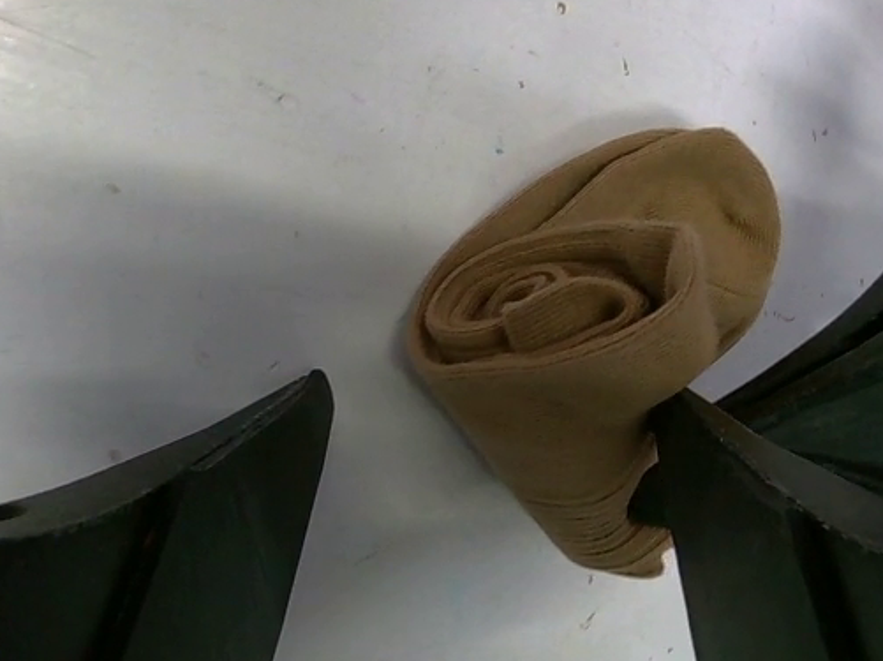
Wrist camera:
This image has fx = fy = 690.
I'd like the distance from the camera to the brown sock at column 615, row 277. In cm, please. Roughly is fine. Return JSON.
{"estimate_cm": 15}
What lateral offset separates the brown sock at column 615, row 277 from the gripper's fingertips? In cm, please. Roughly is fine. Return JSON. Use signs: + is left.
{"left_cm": -3}
